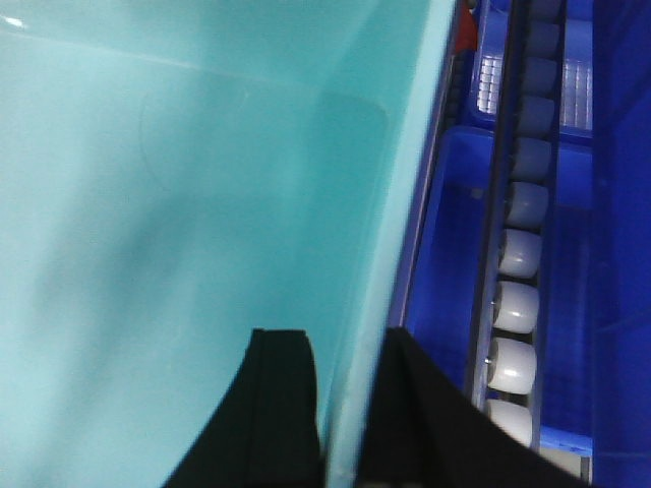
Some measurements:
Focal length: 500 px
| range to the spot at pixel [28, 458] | 192 mm |
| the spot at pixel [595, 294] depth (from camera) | 310 mm |
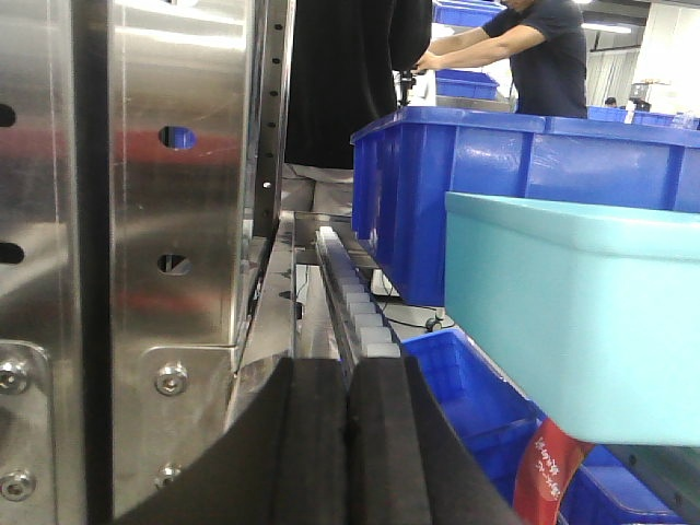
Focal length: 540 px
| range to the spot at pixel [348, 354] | 375 mm |
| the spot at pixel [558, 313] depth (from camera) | 268 mm |
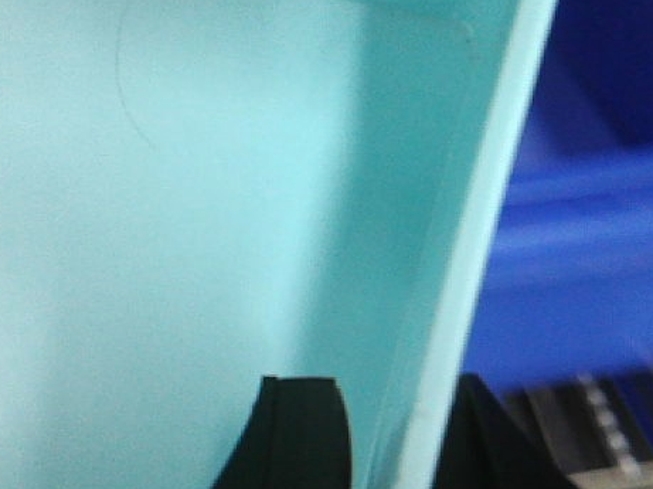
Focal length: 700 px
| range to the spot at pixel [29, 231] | 187 mm |
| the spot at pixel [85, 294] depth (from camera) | 184 mm |
